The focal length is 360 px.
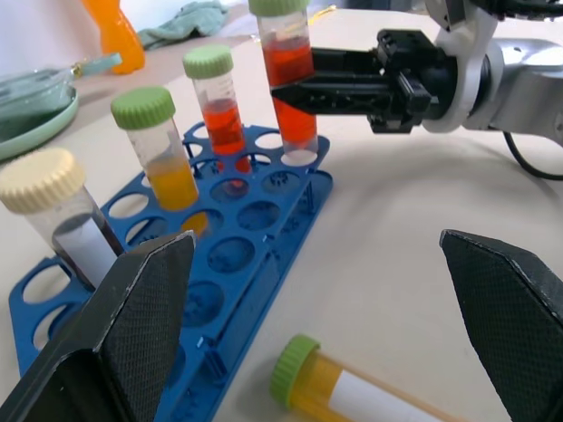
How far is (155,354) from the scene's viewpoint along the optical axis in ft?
0.239

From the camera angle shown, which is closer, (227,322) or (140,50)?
(227,322)

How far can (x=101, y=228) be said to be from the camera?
0.186 metres

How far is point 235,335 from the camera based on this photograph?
19.3 cm

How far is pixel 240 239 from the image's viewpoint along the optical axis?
0.218 meters

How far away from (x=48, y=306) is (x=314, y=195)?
194 mm

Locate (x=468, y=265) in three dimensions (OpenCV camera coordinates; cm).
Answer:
(4.7, 1.4, 8.9)

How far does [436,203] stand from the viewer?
27.8cm

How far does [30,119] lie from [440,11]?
1.504 feet

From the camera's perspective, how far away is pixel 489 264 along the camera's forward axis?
7.9cm

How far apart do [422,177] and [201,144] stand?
7.45 inches

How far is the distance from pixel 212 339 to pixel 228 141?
6.56 inches

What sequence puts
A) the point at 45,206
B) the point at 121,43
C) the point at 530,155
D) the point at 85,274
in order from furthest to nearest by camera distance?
the point at 121,43 → the point at 530,155 → the point at 85,274 → the point at 45,206

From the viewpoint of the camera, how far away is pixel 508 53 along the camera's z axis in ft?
0.780

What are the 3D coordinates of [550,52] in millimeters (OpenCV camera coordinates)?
(183, -108, 239)

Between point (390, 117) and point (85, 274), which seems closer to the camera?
point (85, 274)

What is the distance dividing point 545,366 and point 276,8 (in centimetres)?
20.7

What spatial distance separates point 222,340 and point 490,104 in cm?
24.0

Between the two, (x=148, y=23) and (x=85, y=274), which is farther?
(x=148, y=23)

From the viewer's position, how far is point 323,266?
24.9 centimetres

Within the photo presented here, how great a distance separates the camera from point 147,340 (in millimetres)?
70

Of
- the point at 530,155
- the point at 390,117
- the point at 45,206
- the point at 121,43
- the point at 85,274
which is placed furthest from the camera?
the point at 121,43

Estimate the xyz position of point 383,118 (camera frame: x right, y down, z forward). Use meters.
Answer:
(0.072, -0.065, 0.250)
